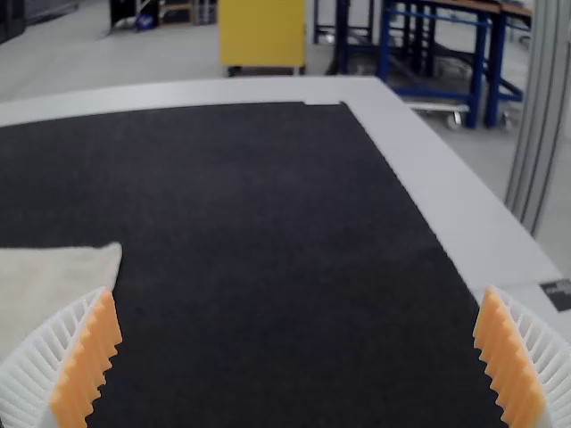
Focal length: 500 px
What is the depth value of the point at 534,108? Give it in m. ~1.050 m.
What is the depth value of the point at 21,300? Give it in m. ~0.387 m.
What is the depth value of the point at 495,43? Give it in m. ~2.922 m.
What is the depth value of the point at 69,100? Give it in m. ~1.011 m.
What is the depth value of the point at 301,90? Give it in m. ~1.027 m.
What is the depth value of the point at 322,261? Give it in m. ~0.468 m.
